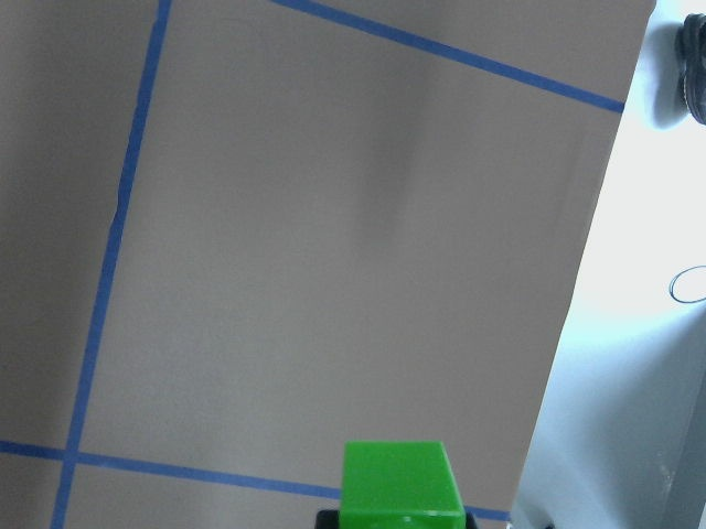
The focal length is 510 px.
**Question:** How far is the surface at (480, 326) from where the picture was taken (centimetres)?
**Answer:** 46.2 cm

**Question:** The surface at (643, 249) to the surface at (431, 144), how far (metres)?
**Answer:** 1.180 m

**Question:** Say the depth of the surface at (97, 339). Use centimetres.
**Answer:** 40.9 cm

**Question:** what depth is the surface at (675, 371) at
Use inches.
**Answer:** 56.3 in

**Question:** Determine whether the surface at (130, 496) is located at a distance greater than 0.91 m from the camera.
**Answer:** no

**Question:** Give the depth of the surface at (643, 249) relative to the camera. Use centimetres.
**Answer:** 137.4 cm

